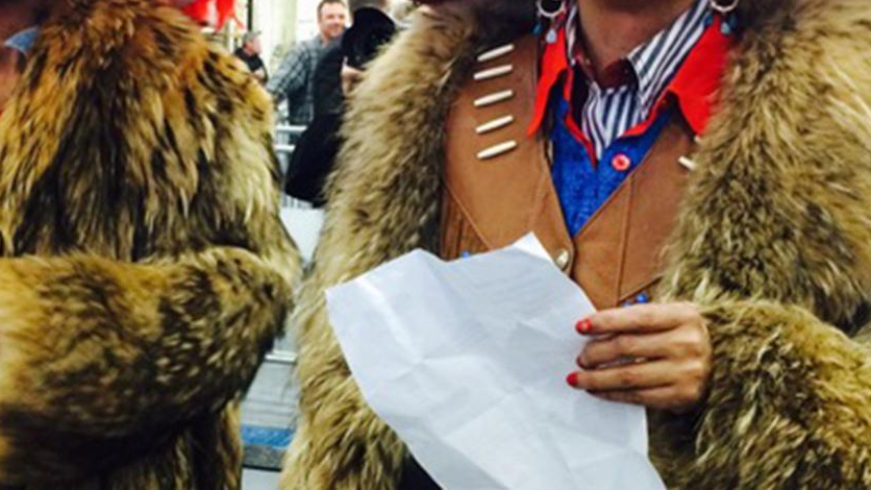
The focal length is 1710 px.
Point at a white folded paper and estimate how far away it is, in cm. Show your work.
Position in the image: (487, 372)
Opposite edges: (356, 278), (661, 488)
Size in the image = √((661 − 356)² + (488 − 278)²) = 370 px
Real size ≈ 27.2 cm
Depth = focal length × real size / size in the image = 1710 × 27.2 / 370 = 125.7 cm
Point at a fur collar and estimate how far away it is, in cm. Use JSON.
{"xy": [28, 130], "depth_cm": 162.1}
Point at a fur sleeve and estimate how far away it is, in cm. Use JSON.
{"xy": [138, 327], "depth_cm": 155.9}
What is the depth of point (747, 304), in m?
1.29
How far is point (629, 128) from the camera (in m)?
1.42
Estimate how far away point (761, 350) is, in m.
1.27
